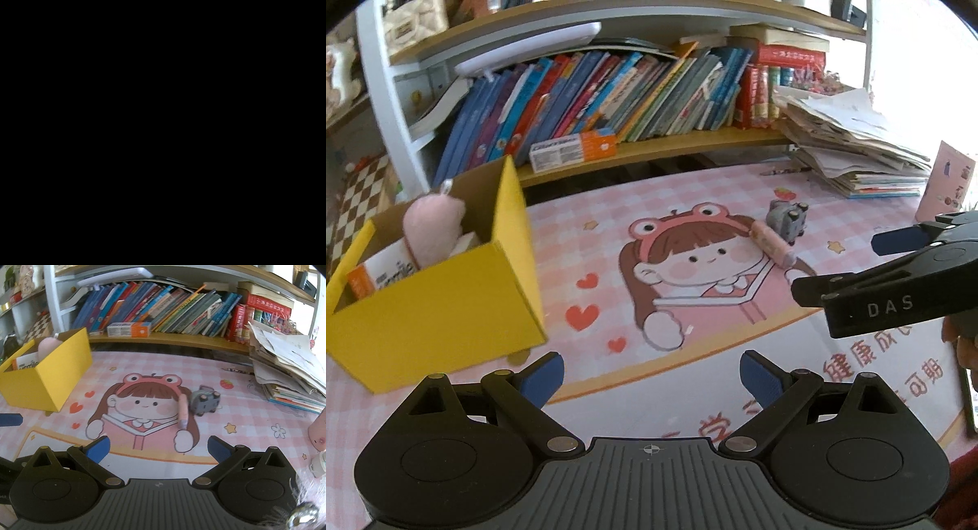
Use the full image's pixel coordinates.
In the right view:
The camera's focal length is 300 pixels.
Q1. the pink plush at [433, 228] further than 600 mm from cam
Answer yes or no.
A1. no

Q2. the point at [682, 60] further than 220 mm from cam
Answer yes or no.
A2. yes

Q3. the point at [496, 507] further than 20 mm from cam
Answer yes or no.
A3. yes

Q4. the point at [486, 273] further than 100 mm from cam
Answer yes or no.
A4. yes

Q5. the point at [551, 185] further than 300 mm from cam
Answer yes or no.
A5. yes

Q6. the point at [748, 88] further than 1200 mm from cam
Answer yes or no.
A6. no

